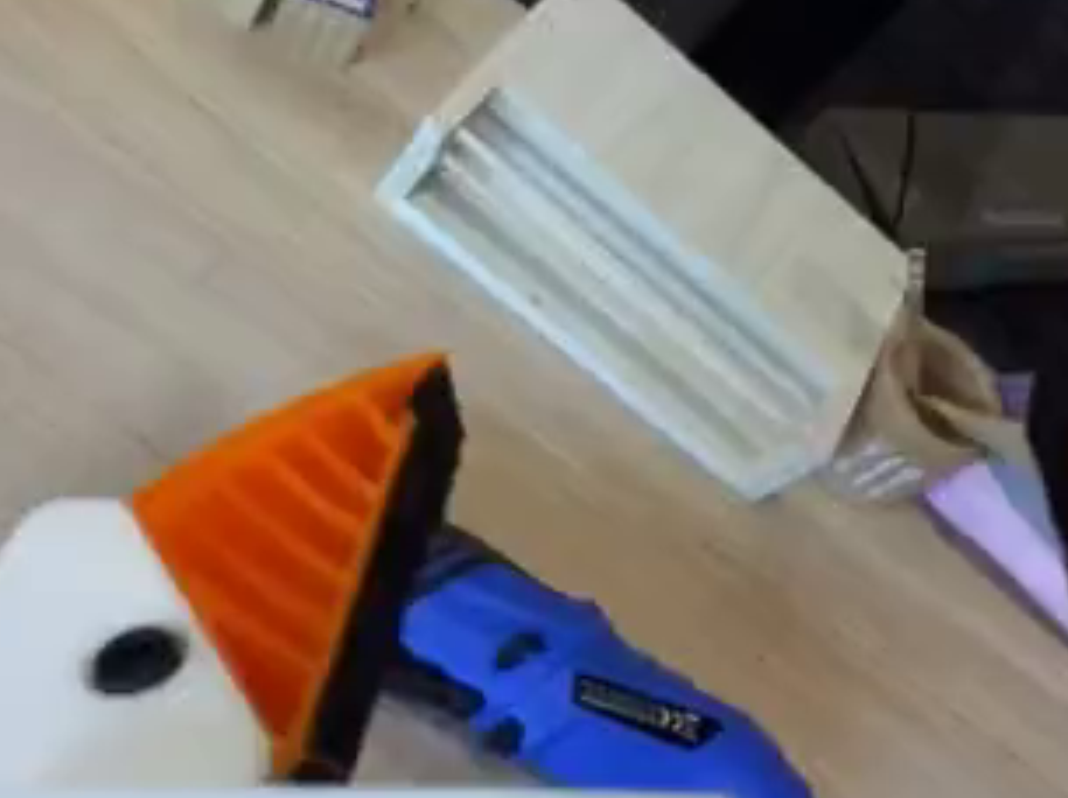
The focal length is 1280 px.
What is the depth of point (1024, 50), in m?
2.526
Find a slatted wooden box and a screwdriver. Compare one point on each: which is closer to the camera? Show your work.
Slatted wooden box: at (642, 236), depth ≈ 47.2 cm
Screwdriver: at (558, 694), depth ≈ 37.2 cm
Depths: 37.2 < 47.2
Answer: screwdriver
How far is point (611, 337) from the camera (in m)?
0.486
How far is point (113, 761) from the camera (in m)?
0.105
